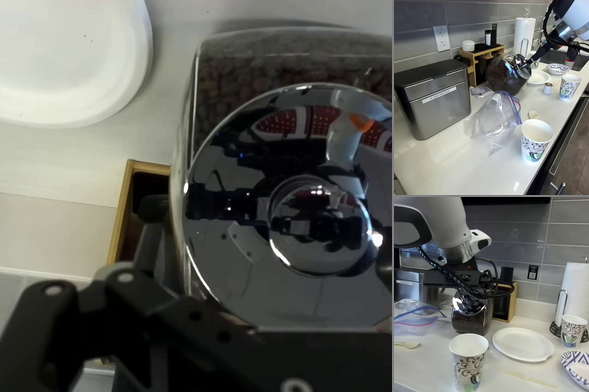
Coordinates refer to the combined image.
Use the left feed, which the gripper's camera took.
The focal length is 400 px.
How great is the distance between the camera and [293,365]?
7.5 cm

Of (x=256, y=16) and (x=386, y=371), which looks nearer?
(x=386, y=371)

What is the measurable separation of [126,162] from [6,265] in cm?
21.2

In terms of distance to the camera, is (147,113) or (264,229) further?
(147,113)

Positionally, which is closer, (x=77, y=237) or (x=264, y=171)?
(x=264, y=171)

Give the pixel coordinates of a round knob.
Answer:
(319,226)

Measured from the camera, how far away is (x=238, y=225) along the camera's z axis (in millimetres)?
192

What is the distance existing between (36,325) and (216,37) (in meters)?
0.199

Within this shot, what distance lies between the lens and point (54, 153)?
1.460 ft

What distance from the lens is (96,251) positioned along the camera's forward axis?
525 millimetres

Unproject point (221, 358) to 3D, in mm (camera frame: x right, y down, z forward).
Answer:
(5, 32, 77)

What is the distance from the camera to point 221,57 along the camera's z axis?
0.224 m

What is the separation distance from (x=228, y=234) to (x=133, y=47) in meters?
0.170

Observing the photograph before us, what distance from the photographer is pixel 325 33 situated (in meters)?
0.233

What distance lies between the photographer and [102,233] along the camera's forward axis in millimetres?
535

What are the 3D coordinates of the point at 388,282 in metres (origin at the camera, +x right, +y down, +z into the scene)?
(0.073, 0.033, 0.151)

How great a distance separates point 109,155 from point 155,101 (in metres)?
0.108

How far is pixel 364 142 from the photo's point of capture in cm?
19.4
